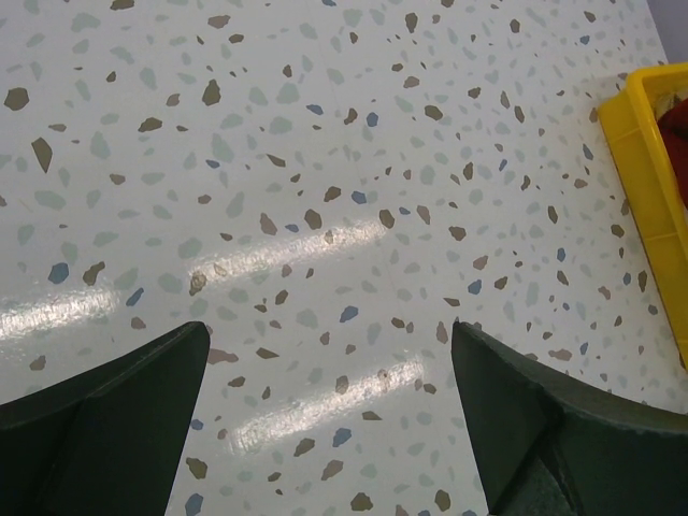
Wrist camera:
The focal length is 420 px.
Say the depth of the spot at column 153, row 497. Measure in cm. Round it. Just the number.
11
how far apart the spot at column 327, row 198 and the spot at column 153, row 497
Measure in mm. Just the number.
298
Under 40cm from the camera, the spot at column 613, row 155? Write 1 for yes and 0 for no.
0
